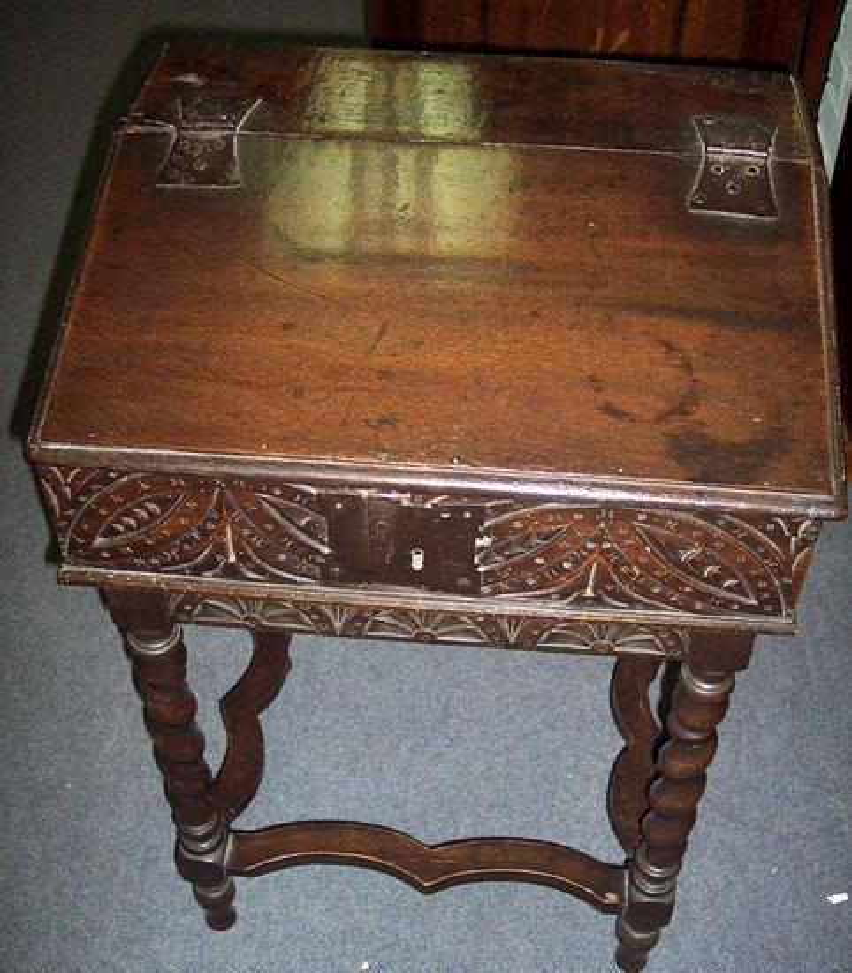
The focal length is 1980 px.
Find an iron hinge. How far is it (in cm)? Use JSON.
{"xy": [205, 142], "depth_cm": 192.9}
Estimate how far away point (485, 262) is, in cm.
182.2
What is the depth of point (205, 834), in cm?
213.4
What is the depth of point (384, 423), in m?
1.696
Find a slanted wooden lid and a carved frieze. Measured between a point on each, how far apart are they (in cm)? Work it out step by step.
Slanted wooden lid: at (462, 278), depth: about 180.7 cm
Carved frieze: at (432, 542), depth: about 172.5 cm
Gap across the image: about 23.9 cm
Depth gap = 180.7 - 172.5 = 8.2 cm
Straight-line distance = sqrt(gap across the image^2 + depth gap^2) = sqrt(23.9^2 + 8.2^2) = 25.3 cm
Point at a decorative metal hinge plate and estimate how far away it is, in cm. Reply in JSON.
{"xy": [736, 167], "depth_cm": 189.9}
